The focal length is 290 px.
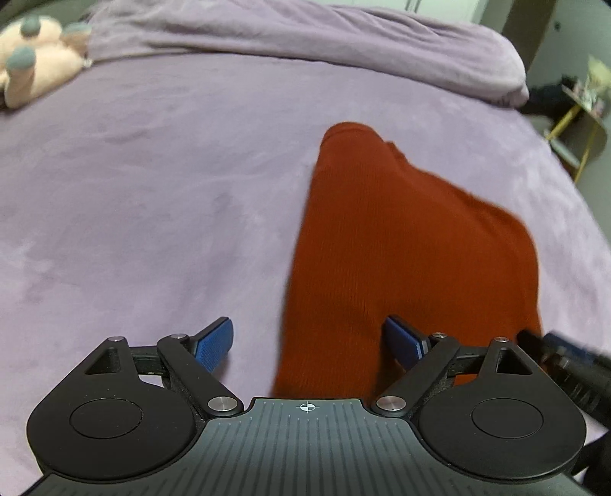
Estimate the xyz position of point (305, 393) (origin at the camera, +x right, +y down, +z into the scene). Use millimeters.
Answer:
(0, 69, 129)

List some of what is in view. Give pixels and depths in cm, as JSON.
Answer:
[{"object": "purple bed", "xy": [153, 191], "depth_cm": 25.1}, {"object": "red garment", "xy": [382, 248], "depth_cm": 17.2}]

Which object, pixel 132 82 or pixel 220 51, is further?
pixel 220 51

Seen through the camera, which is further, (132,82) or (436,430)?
(132,82)

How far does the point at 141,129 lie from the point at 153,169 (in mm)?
104

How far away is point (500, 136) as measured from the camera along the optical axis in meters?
0.48

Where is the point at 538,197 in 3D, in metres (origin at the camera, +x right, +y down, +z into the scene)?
(0.394, -0.095, 0.359)

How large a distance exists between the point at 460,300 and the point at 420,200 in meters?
0.09

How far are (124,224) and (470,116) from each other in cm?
65.6

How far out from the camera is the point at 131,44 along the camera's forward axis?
50.4 cm

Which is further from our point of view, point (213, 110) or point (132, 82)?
point (132, 82)

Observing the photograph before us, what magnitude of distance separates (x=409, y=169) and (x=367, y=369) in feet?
0.67

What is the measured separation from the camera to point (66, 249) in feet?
0.64

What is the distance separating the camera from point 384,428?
5.3 centimetres

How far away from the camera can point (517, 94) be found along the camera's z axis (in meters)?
0.62

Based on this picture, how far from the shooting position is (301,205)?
264mm

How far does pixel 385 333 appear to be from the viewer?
0.14 metres

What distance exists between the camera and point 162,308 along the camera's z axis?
18.5 cm
